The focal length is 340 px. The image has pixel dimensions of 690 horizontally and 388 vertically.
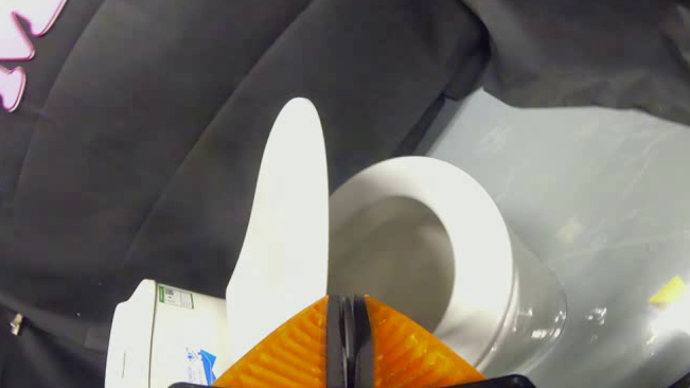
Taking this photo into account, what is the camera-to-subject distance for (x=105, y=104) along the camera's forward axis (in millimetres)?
613

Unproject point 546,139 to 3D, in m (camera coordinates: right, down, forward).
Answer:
(0.568, -0.160, 0.831)

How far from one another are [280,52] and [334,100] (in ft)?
0.691

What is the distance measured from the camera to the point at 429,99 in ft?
3.277

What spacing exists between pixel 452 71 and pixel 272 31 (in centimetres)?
58.7

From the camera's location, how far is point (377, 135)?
99.8 cm

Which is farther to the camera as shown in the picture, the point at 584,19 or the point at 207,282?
the point at 207,282

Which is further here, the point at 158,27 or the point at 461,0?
the point at 461,0

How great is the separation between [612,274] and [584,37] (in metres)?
0.629

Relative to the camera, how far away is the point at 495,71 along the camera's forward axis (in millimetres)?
1023

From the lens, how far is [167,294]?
56.4cm

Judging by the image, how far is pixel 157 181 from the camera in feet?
2.593

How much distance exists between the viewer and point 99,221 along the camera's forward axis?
2.542ft

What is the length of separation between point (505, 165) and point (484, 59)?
0.501 meters

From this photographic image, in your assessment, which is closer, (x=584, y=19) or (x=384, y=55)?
(x=584, y=19)

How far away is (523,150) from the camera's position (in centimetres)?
87.7

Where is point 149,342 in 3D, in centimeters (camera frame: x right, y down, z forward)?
(-31.4, 29.2, 43.8)
